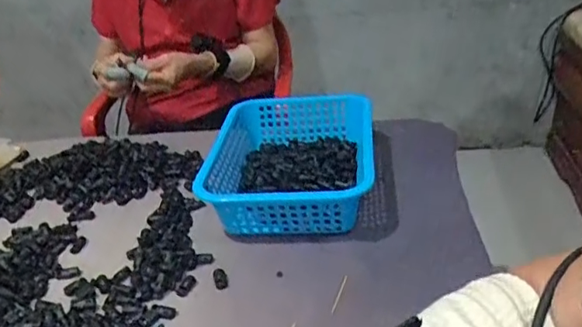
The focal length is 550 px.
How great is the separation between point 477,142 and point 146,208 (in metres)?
1.268

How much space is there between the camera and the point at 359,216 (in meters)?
0.691

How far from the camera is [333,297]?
0.600 meters

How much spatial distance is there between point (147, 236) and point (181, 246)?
0.204 ft

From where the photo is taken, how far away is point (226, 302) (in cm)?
60.4

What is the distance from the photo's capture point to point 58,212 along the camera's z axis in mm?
806

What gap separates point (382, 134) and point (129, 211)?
0.418 metres

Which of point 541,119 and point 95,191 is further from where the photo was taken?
point 541,119

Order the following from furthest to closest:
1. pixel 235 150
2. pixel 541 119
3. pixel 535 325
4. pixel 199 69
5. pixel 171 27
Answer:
1. pixel 541 119
2. pixel 171 27
3. pixel 199 69
4. pixel 235 150
5. pixel 535 325

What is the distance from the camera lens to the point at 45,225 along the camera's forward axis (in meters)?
0.753

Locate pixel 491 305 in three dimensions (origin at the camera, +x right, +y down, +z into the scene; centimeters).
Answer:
(10.2, 7.2, 27.7)

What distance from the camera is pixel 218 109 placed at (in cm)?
103.8

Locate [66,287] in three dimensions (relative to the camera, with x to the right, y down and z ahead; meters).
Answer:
(-0.266, 0.148, 0.647)

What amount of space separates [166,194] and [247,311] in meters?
0.288

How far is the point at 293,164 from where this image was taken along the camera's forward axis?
75.8 cm

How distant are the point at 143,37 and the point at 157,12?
71 millimetres

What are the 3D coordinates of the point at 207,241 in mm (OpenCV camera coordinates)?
(-105, 98, 689)

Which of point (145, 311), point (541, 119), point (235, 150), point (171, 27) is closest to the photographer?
point (145, 311)

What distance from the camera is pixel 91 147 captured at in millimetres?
922

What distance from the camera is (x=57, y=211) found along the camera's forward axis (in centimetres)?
80.6

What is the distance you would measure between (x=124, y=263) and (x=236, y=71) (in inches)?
21.82

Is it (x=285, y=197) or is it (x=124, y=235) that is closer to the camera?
(x=285, y=197)

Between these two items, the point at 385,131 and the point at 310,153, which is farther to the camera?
the point at 385,131
